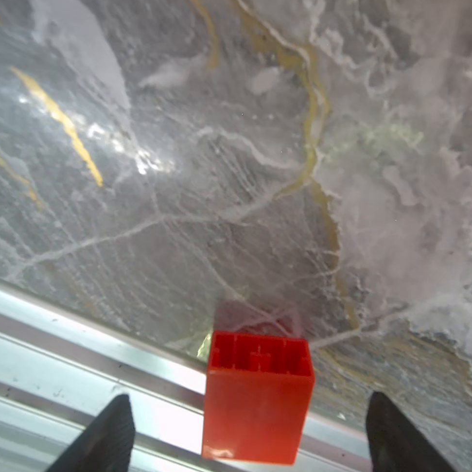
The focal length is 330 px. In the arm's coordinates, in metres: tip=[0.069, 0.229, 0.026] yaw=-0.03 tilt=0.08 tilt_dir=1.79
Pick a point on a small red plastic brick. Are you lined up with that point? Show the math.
Small red plastic brick: pixel (256, 370)
Going straight down, the gripper lands at: (246, 403)
Error right in the picture ≈ 0.004 m
Error up in the picture ≈ 0.008 m
Picture right, in the arm's axes = (cos(yaw), sin(yaw)) = (cos(-0.03), sin(-0.03)) = (1.000, -0.030)
Picture up, in the arm's axes = (-sin(yaw), cos(yaw)) = (0.030, 1.000)
Move = error right × picture right + error up × picture up = 0.004 × (1.000, -0.030) + 0.008 × (0.030, 1.000) = (0.004, 0.008) m
Goal = tip + move = (0.069, 0.229) + (0.004, 0.008) = (0.073, 0.237) m
Length of the move = √(0.004² + 0.008²) = 0.009 m
Lined up (within 0.02 m)? 0.009 < 0.02, so yes
